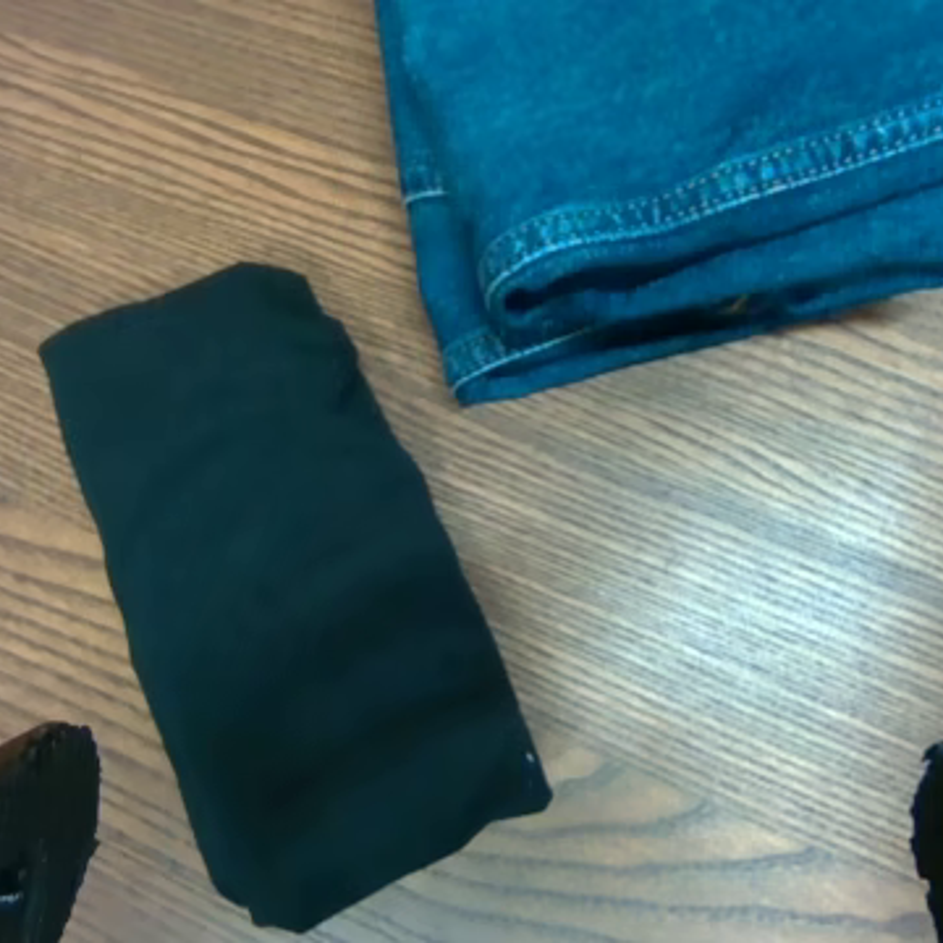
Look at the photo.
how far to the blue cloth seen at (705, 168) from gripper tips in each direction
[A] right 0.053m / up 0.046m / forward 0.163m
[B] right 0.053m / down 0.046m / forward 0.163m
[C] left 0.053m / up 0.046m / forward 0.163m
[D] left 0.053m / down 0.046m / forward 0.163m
[A] right 0.053m / up 0.046m / forward 0.163m
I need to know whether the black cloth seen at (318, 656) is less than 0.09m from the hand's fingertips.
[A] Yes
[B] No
[B] No
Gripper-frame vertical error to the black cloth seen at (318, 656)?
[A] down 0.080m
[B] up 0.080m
[A] down 0.080m
